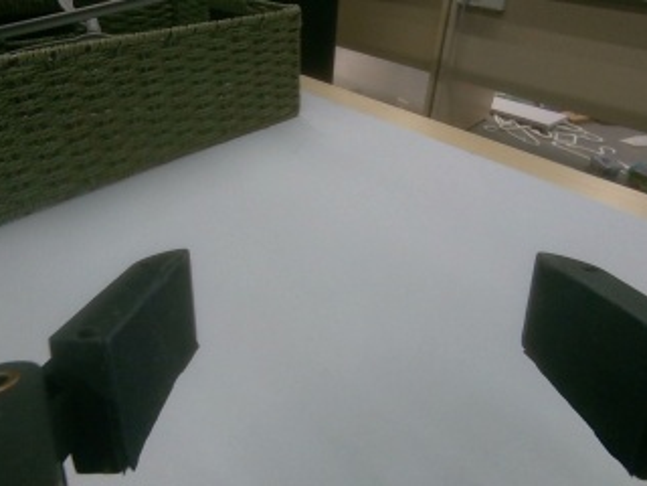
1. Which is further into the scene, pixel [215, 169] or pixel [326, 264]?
pixel [215, 169]
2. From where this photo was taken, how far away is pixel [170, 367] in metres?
0.085
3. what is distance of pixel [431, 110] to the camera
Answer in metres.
1.859
